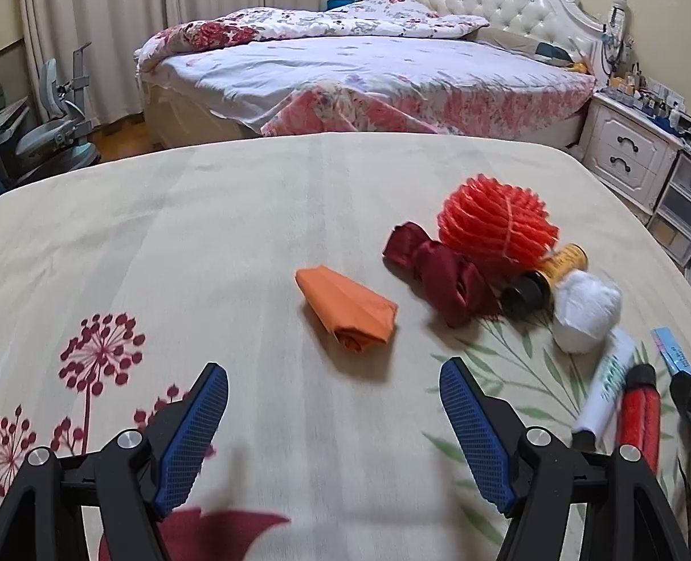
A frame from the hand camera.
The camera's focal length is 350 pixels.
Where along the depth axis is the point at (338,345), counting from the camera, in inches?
Looks like 6.4 inches.
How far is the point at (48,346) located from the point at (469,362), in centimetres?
Roughly 23.1 centimetres in a straight line.
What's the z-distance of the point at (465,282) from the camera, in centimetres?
Roughly 15.8 centimetres.
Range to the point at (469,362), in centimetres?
I'd estimate 15.6 centimetres.
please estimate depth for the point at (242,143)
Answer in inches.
Around 12.5 inches.
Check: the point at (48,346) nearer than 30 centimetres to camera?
Yes.
